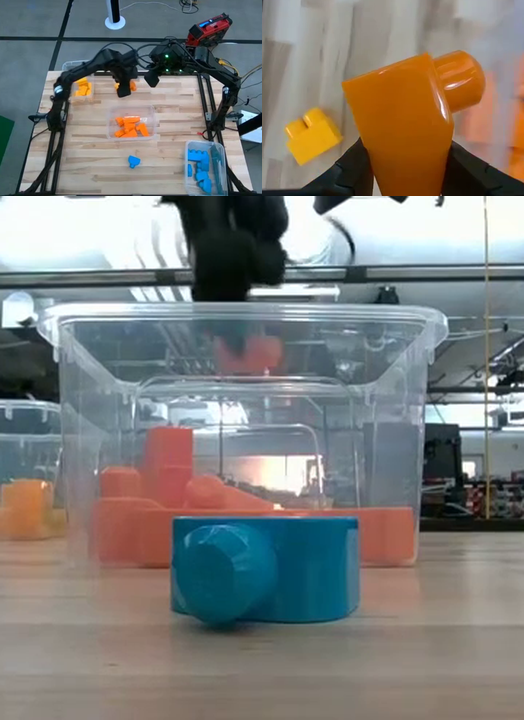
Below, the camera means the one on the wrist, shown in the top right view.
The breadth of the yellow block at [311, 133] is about 68 millimeters.
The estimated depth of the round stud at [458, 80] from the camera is 90 millimeters.
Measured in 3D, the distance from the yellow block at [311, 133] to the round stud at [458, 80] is 241 millimeters.
